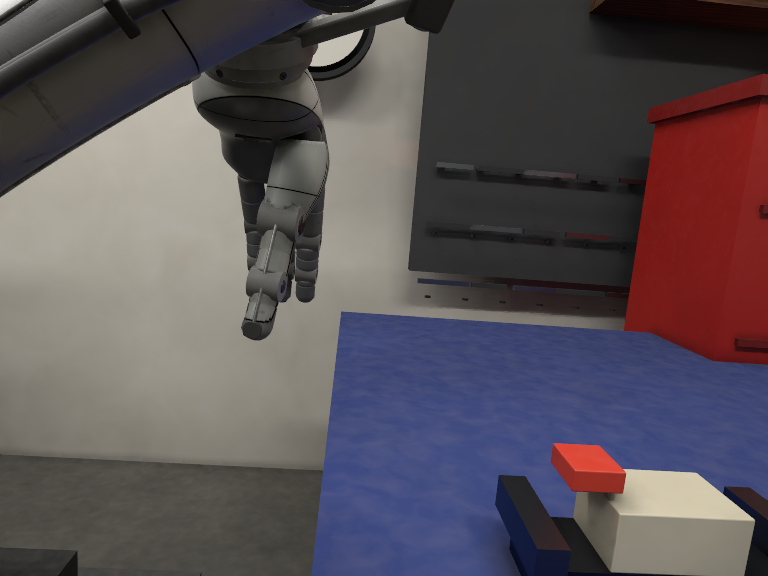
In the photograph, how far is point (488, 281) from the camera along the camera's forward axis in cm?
236.6

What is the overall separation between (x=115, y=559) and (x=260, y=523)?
19.06 inches

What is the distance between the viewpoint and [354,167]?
2259mm

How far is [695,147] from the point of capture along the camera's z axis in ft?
5.458

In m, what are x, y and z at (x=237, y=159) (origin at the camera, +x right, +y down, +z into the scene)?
(-0.092, -0.081, 0.345)

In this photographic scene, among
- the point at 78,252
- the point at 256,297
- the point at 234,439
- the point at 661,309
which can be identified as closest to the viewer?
the point at 256,297

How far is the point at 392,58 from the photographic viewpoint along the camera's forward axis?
2198mm

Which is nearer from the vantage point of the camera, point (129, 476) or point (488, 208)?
point (488, 208)

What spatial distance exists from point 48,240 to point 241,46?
2.442m

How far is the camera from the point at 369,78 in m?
2.206

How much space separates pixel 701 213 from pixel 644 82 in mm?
730

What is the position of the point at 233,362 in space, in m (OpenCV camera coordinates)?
(-0.646, 0.320, 2.363)

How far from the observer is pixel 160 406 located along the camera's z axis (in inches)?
93.60

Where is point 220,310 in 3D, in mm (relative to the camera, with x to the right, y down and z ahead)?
(-690, 95, 2324)

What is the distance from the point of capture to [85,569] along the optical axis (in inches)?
65.58

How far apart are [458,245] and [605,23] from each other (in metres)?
0.976

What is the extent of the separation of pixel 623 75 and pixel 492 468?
1.826 m

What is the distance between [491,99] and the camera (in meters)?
2.060

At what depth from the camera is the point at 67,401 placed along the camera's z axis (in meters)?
2.352

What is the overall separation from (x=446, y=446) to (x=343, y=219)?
1.565 metres

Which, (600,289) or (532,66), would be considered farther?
(600,289)

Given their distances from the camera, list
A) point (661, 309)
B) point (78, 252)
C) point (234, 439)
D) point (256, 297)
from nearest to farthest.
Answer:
point (256, 297)
point (661, 309)
point (78, 252)
point (234, 439)

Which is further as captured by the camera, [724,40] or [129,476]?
[129,476]
